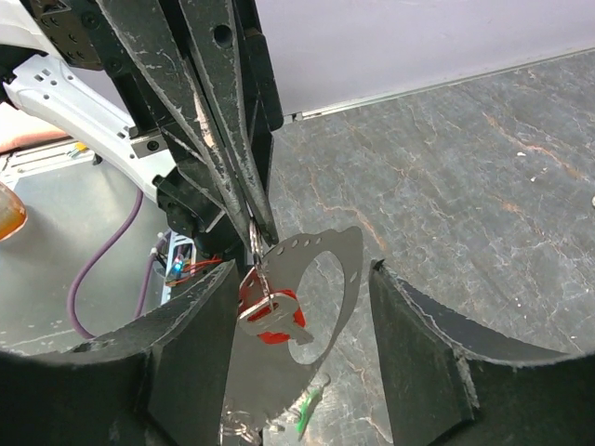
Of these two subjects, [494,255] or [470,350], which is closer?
[470,350]

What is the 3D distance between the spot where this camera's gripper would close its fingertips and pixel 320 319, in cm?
32.8

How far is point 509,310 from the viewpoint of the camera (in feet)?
1.382

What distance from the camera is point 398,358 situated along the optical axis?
0.333ft

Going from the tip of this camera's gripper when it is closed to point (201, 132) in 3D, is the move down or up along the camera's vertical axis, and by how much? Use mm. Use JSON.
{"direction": "up", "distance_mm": 51}

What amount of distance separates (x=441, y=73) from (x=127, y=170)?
0.578m

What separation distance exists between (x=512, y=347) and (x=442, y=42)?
73.3cm

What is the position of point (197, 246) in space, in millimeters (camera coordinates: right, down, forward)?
(-130, 31, 529)

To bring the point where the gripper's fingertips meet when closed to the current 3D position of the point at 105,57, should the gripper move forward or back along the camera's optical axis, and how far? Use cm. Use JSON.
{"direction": "forward", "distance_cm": 1.9}

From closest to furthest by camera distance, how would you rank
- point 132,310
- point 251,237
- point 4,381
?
point 4,381 → point 251,237 → point 132,310

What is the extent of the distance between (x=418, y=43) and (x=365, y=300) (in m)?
0.474

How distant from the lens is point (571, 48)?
648 mm

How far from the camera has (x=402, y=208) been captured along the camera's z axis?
53.4cm

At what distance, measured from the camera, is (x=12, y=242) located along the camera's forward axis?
2.190 ft

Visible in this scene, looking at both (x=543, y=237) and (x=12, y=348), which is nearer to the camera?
(x=543, y=237)

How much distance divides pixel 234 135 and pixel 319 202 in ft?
1.388

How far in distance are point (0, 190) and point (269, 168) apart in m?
0.638

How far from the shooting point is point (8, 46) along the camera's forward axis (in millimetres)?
425

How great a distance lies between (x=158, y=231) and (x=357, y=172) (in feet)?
1.014

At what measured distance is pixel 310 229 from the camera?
54.7cm

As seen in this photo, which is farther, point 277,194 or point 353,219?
point 277,194

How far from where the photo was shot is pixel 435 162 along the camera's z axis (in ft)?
1.862

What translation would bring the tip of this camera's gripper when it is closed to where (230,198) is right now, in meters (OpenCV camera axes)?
(-0.028, -0.027, 0.004)

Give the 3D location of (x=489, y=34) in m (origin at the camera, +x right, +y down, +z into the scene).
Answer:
(0.331, -0.325, 0.681)

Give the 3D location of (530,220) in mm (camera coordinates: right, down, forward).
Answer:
(283, -3, 478)

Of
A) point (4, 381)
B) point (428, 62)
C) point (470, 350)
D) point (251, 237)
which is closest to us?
point (4, 381)

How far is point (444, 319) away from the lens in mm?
90
